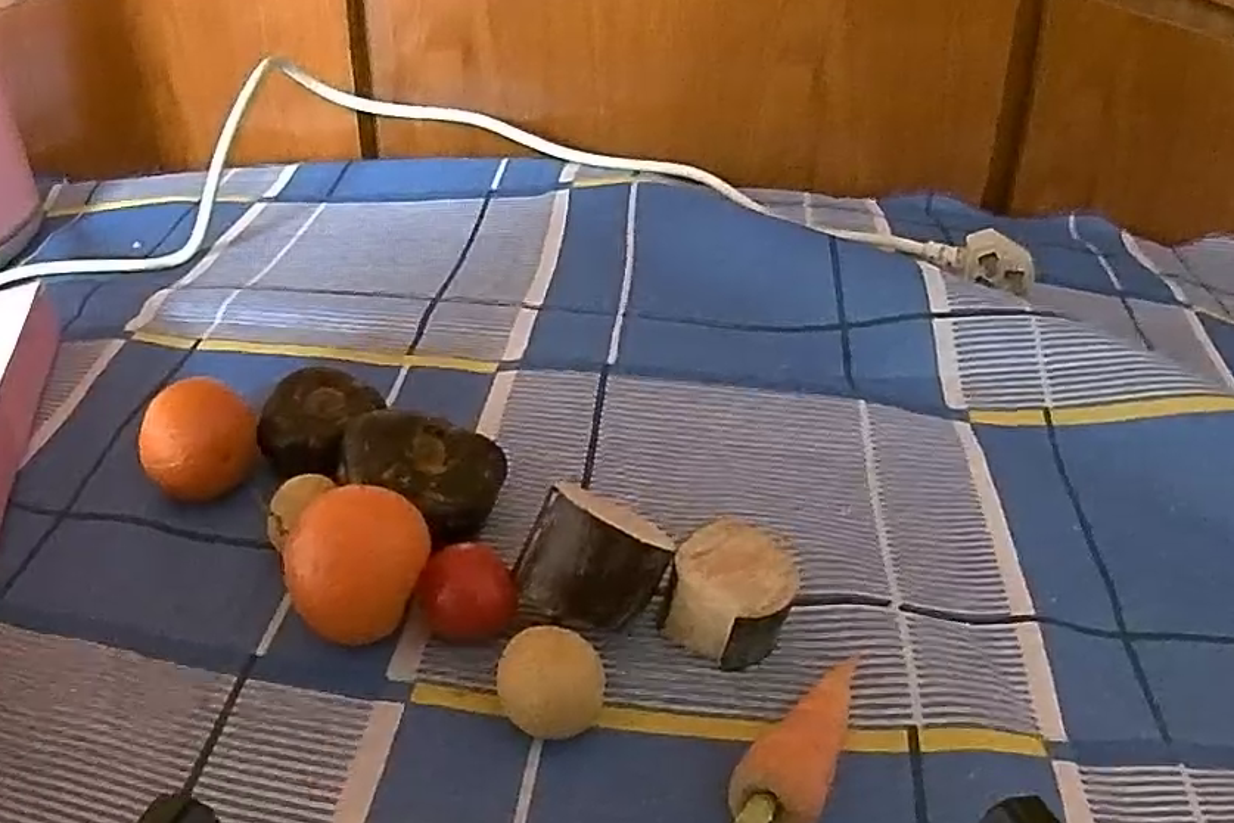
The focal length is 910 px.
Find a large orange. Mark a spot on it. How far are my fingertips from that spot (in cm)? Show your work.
Where the fingertips would meet: at (604, 781), depth ≈ 12.9 cm
Large orange: at (358, 549), depth ≈ 21.4 cm
Forward = object depth − fingertip depth = 21.4 − 12.9 = 8.5 cm
Right of the fingertips ≈ -5.8 cm
Down from the fingertips ≈ -3.2 cm
Straight-line distance = √(forward² + right² + down²) = √(8.5² + (-5.8)² + (-3.2)²) = 10.8 cm
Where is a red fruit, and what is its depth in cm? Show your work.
Position in the image: (465, 590)
Edge pixels: (450, 546), (481, 639)
Size in pixels = √((481 − 450)² + (639 − 546)²) = 98 px
Real size ≈ 2.4 cm
Distance = focal length × real size ÷ size in pixels = 910 × 2.4 ÷ 98 = 22.3 cm
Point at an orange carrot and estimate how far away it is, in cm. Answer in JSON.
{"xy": [783, 776], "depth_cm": 18.1}
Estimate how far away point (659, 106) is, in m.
0.475
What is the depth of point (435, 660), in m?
0.228
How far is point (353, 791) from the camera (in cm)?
19.6
